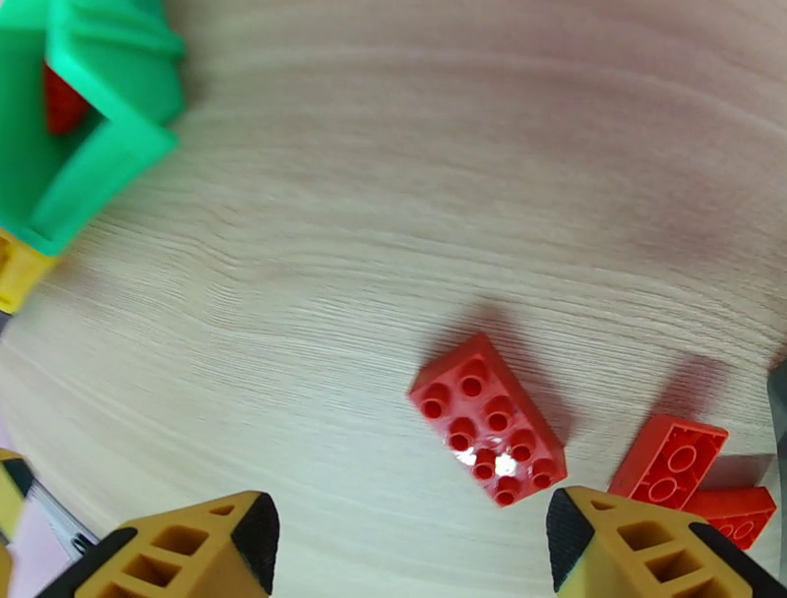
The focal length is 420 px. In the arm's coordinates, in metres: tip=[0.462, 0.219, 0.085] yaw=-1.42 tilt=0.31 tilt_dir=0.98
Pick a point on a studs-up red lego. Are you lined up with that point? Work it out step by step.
Studs-up red lego: at (465, 393)
Going straight down, the gripper lands at: (449, 411)
Offset right in the picture ≈ 0.006 m
Offset up in the picture ≈ 0.007 m
Picture right, in the arm's axes = (cos(yaw), sin(yaw)) = (cos(-1.42), sin(-1.42)) = (0.150, -0.989)
Picture up, in the arm's axes = (-sin(yaw), cos(yaw)) = (0.989, 0.150)
Move = offset right × picture right + offset up × picture up = 0.006 × (0.150, -0.989) + 0.007 × (0.989, 0.150) = (0.008, -0.005) m
Goal = tip + move = (0.462, 0.219) + (0.008, -0.005) = (0.470, 0.214) m
Length of the move = √(0.008² + (-0.005)²) = 0.009 m
Lined up (within 0.02 m)? 0.009 < 0.02, so yes
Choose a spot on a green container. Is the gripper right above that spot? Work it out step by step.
Green container: at (116, 50)
Going straight down, the gripper lands at: (449, 411)
Offset right in the picture ≈ -0.119 m
Offset up in the picture ≈ 0.140 m
Picture right, in the arm's axes = (cos(yaw), sin(yaw)) = (cos(-1.42), sin(-1.42)) = (0.150, -0.989)
Picture up, in the arm's axes = (-sin(yaw), cos(yaw)) = (0.989, 0.150)
Move = offset right × picture right + offset up × picture up = -0.119 × (0.150, -0.989) + 0.140 × (0.989, 0.150) = (0.121, 0.139) m
Goal = tip + move = (0.462, 0.219) + (0.121, 0.139) = (0.583, 0.358) m
Length of the move = √(0.121² + 0.139²) = 0.184 m
Lined up (within 0.02 m)? 0.184 ≥ 0.02, so no
